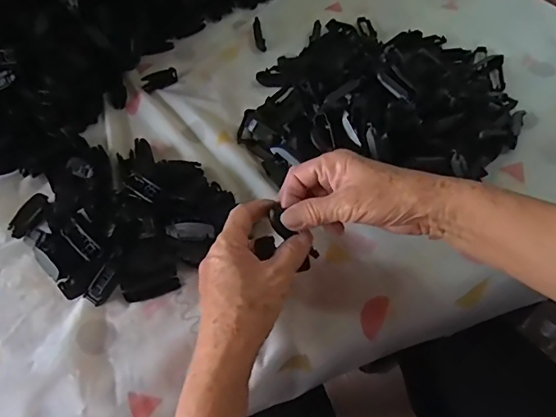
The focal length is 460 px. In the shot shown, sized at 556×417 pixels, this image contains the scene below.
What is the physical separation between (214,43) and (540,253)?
0.514 m

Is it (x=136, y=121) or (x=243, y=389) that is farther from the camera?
(x=136, y=121)

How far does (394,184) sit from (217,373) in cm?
18.2

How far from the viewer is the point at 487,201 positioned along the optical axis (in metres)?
0.325

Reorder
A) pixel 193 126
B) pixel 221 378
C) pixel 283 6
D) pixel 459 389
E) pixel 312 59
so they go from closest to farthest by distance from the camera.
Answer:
pixel 221 378, pixel 459 389, pixel 193 126, pixel 312 59, pixel 283 6

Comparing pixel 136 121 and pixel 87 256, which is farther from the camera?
pixel 136 121

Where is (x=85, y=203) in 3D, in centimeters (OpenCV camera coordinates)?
(-18.3, -0.5, 43.9)

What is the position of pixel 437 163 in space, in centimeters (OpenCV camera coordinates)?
(16.0, -4.5, 46.4)

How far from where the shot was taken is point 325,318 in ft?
1.334

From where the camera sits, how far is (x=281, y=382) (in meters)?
0.398

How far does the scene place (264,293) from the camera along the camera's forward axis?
0.319m

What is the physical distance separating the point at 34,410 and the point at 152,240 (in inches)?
6.36

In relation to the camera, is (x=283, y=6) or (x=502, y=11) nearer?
(x=502, y=11)

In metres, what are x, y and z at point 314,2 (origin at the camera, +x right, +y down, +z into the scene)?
(0.057, -0.322, 0.720)

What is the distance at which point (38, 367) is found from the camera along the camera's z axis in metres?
0.370

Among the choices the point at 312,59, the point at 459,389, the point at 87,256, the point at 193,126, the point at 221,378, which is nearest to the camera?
the point at 221,378

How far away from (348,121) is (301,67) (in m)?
0.155

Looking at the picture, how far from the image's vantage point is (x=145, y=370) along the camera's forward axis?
0.373 metres

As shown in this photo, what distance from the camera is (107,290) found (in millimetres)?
406

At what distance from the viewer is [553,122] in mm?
533

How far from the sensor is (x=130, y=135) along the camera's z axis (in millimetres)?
544

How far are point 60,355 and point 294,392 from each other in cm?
20.4

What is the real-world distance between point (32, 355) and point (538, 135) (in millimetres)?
555
